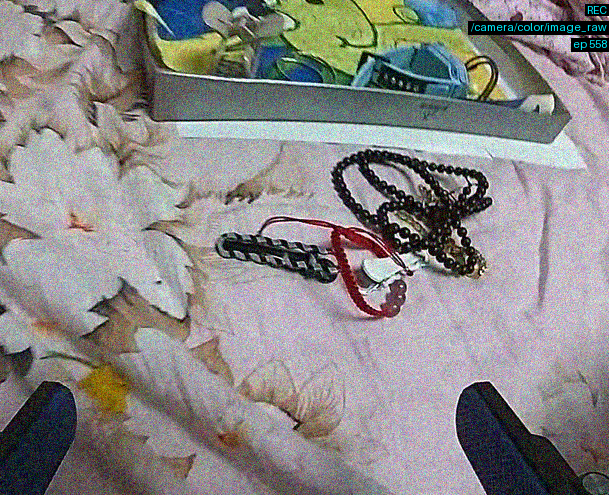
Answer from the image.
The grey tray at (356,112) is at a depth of 28.2 cm.
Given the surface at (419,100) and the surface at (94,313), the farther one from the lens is the surface at (419,100).
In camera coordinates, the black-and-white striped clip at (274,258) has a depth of 20.4 cm.
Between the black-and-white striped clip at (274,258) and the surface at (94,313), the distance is 8.7 cm.
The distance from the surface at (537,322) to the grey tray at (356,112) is 16.9 cm.
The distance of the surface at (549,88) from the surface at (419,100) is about 18.7 cm.
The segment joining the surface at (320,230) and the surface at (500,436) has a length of 15.1 cm.
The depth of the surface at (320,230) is 22.4 cm.
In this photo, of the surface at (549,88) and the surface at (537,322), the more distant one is the surface at (549,88).
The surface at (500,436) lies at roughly 8.5 cm from the camera.
